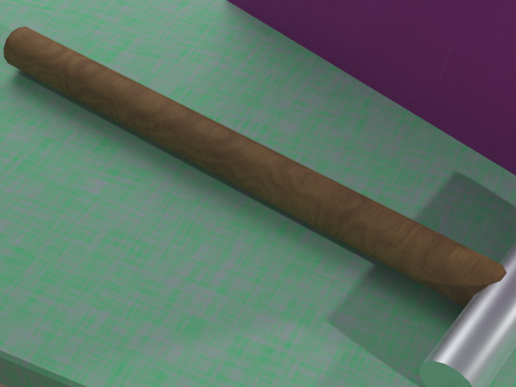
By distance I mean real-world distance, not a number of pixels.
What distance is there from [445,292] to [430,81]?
5.15 inches

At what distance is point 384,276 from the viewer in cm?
43.8

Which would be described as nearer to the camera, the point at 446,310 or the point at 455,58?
the point at 446,310

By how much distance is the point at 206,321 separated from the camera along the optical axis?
42.3cm

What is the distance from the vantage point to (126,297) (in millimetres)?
434

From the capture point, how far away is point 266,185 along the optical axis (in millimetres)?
457

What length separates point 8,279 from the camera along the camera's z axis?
0.45 metres

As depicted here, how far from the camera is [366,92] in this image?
53.4 cm

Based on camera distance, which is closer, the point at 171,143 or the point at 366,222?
the point at 366,222

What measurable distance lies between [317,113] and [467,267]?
0.15 meters

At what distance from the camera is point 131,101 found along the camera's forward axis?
49.8cm

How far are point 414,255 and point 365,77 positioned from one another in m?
0.15

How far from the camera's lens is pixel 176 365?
16.03 inches

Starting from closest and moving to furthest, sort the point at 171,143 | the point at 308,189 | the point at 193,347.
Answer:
the point at 193,347, the point at 308,189, the point at 171,143

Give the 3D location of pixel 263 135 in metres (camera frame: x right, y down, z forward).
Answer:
(0.003, -0.032, 0.510)

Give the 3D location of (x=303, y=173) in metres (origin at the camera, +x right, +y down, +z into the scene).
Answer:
(0.022, -0.010, 0.452)

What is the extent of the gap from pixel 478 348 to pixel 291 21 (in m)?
0.26

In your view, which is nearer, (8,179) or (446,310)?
(446,310)

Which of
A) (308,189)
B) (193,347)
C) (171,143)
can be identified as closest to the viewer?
(193,347)

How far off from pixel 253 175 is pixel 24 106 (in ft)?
0.52

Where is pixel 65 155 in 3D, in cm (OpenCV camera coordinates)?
(-10.5, -2.1, 50.5)

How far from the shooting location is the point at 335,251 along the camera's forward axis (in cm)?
45.0

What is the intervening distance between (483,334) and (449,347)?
0.051 ft
